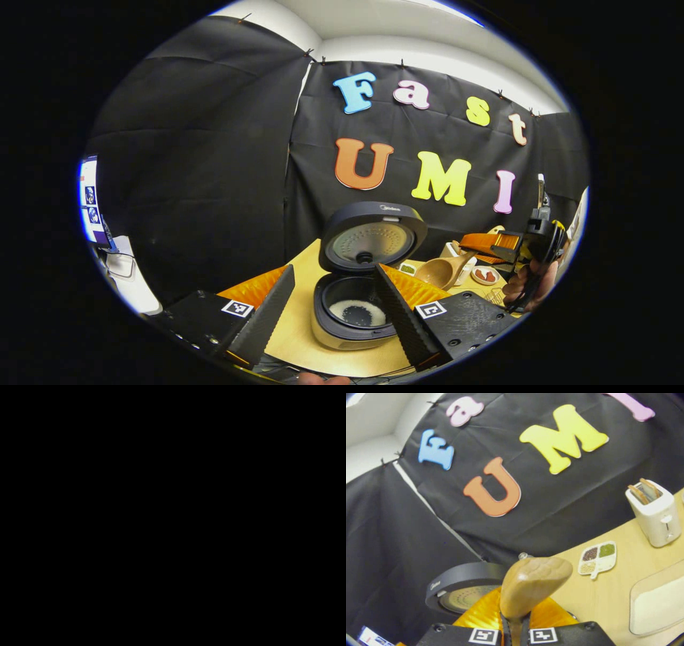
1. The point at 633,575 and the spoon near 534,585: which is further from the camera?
The point at 633,575
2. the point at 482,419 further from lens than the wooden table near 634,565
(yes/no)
Yes
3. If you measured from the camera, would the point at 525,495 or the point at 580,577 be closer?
The point at 580,577
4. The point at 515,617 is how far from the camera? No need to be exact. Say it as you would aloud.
Eight centimetres
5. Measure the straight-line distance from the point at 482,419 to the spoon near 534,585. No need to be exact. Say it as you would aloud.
Eighty-nine centimetres
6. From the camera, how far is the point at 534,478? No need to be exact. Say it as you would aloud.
Seventy-three centimetres
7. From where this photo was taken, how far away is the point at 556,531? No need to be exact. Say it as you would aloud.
Eighty centimetres
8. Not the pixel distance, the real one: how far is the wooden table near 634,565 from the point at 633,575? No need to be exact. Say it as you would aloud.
Four centimetres
